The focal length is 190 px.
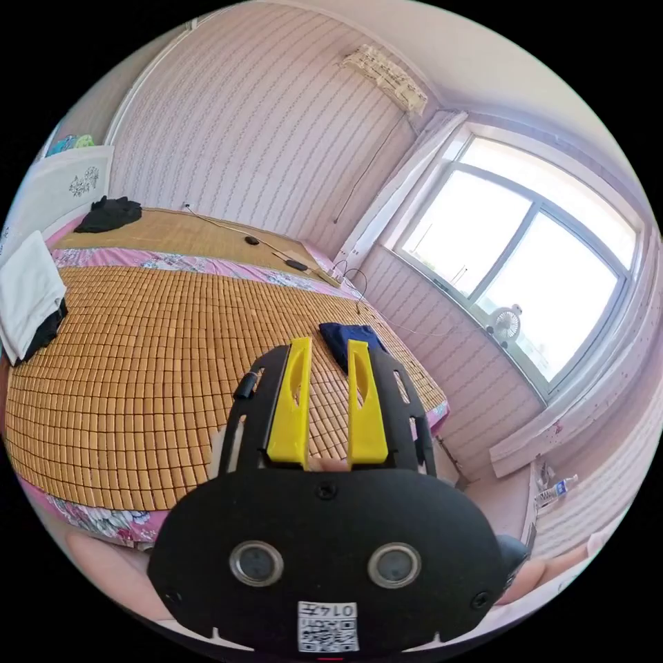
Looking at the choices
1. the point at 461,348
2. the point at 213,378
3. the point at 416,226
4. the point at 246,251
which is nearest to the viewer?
the point at 213,378

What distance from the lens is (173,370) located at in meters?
0.405

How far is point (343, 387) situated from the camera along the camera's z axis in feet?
2.194

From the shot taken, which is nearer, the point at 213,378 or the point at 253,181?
the point at 213,378

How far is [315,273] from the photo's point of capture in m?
1.408

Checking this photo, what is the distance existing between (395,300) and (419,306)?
0.276 metres

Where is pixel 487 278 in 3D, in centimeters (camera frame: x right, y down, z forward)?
(139.0, -54.7, 139.1)

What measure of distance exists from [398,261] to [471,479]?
7.515ft

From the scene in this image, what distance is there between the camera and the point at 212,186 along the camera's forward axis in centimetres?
117.8

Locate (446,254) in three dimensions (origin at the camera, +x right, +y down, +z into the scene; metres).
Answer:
(1.140, -0.853, 1.670)

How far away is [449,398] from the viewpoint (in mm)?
1511

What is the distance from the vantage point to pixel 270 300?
87.4 centimetres

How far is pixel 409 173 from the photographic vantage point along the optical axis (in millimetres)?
1519

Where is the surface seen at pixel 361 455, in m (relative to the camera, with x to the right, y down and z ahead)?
(0.010, 0.041, 0.061)

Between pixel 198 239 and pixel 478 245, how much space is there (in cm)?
228.4

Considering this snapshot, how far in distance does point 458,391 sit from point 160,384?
6.217 ft

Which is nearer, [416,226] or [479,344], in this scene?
[479,344]

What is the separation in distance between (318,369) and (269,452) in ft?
2.100

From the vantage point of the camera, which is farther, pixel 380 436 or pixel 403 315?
pixel 403 315

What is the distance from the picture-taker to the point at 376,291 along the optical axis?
2.103 m

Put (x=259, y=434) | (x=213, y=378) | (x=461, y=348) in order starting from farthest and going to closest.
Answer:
(x=461, y=348), (x=213, y=378), (x=259, y=434)

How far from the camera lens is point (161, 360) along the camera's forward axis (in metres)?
0.403

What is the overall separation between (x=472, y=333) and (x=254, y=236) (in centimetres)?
199.2
